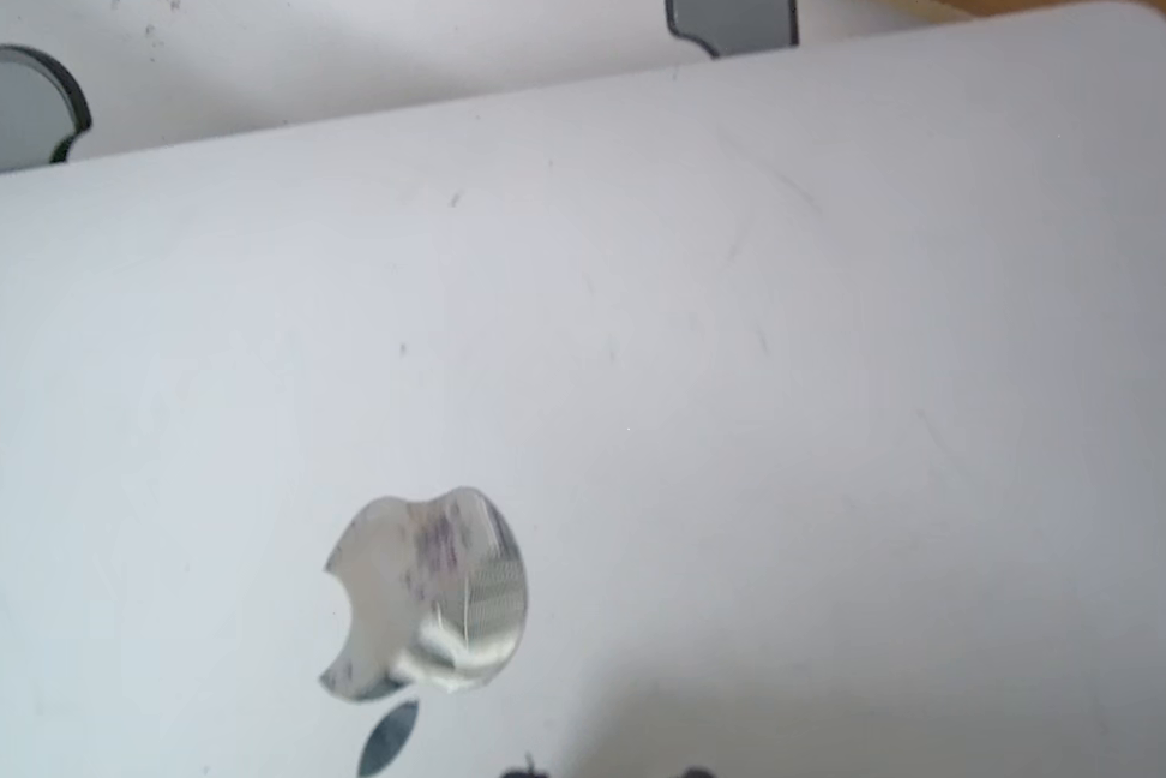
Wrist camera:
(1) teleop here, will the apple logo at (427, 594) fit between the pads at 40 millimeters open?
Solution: yes
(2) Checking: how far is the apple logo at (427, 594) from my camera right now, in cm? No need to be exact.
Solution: 12 centimeters
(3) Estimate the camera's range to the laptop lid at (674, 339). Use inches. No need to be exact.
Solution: 5 inches
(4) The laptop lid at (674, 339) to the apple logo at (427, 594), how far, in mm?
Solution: 55 millimeters
